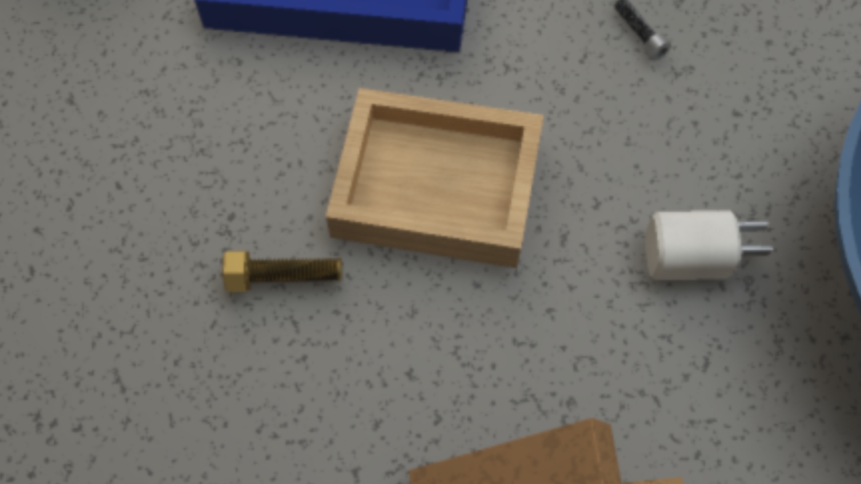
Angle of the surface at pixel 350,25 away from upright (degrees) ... 0
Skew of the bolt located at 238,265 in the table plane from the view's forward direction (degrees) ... 89
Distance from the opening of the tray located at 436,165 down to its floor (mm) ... 13
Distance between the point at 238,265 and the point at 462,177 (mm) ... 118
